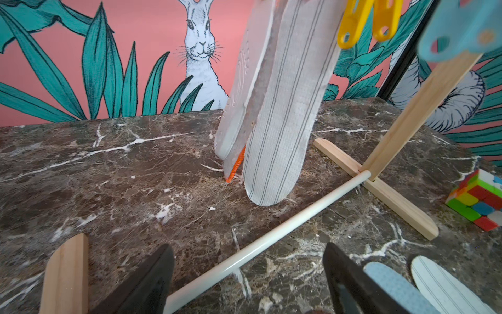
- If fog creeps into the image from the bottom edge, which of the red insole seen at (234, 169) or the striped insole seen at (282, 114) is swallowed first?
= the red insole
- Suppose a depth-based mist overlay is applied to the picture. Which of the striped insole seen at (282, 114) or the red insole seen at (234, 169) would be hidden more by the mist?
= the red insole
